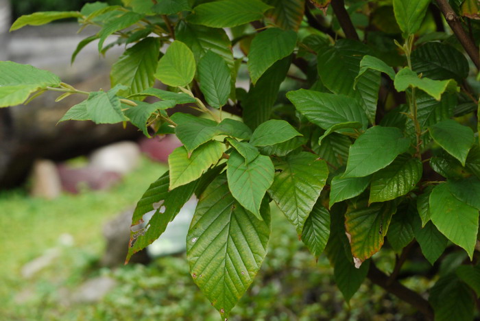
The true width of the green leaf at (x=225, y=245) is 3.0 inches.
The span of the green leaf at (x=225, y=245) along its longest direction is 5.4 inches.
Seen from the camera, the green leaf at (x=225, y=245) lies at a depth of 30.3 inches.
